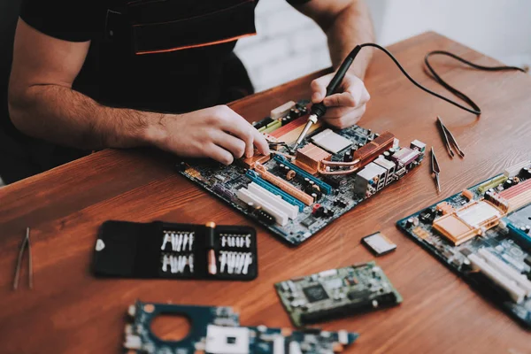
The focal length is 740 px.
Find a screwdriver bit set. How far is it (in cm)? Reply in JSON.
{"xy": [176, 250], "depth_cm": 86.7}
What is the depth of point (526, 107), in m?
1.15
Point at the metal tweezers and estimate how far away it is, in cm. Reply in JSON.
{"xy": [19, 261], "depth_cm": 86.1}
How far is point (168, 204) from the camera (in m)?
0.94
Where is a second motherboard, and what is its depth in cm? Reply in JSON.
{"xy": [305, 173], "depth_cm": 97.3}
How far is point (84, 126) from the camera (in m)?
1.08
